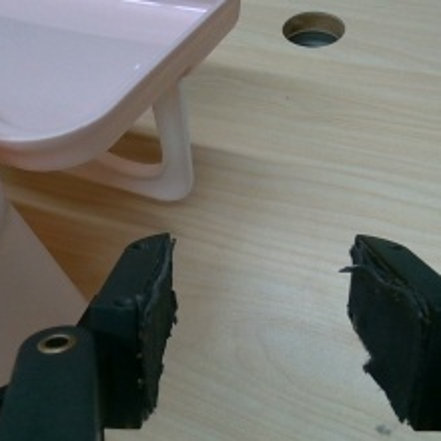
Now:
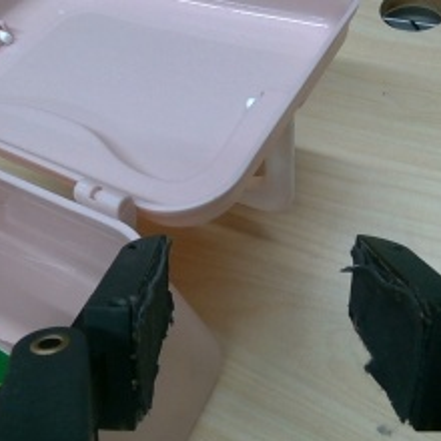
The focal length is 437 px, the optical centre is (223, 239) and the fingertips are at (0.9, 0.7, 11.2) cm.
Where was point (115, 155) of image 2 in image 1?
out of view
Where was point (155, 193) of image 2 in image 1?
[17, 134]
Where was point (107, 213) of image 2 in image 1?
out of view
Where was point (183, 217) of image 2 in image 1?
[44, 152]
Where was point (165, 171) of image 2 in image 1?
[35, 124]
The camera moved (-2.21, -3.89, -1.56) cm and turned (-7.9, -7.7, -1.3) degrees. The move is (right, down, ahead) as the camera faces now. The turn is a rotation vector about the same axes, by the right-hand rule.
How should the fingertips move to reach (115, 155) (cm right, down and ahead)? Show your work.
Same point in image 1: out of view, so can't triangulate
Depth by eye ~ 18.4 cm
Right of the camera = (x - centre x) * depth / focal length = (115 - 223) * 18.4 / 437 = -4.5 cm
Down from the camera = (y - centre y) * depth / focal length = (155 - 239) * 18.4 / 437 = -3.5 cm
From the fingertips = (right, down, depth) - fingertips = (-4.5, -3.5, 18.4) - (0.9, 0.7, 11.2) = (-5.4, -4.2, 7.2) cm
Is that point where the fingertips would close? no
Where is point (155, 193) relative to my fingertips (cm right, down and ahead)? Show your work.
Same point in image 1: (17, 134)
Lens distortion: small
Corrected for the turn = (17, 134) rotated by (7.9, 7.7, 1.3) degrees = (81, 71)
Disparity in y = 71 - 193 = -122 px
Pixels from centre = 71 - 239 = -168 px
Depth = (focal length * move down - pixels from centre * move ahead) / disparity = (437 * (-3.89) - (-168) * (-1.56)) / (-122) = (-1699.93 - 262.08) / (-122) = -1962.01 / (-122) = 16.1 cm
Right of the camera = (x - centre x) * depth / focal length = (155 - 223) * 16.1 / 437 = -2.5 cm
Down from the camera = (y - centre y) * depth / focal length = (193 - 239) * 16.1 / 437 = -1.7 cm
From the fingertips = (right, down, depth) - fingertips = (-2.5, -1.7, 16.1) - (0.9, 0.7, 11.2) = (-3.4, -2.4, 4.9) cm
Is that point where the fingertips would close? no
